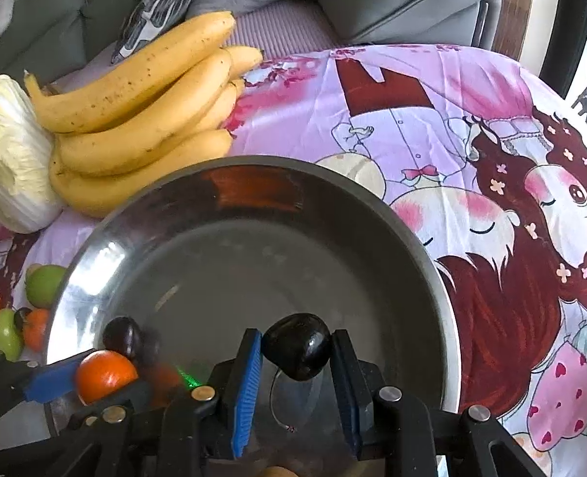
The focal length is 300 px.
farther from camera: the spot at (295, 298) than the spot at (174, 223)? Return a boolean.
false
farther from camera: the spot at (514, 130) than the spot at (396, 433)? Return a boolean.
true
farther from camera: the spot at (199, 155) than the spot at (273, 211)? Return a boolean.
true
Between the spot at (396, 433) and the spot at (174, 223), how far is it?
7.2 inches
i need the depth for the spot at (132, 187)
8.2 inches
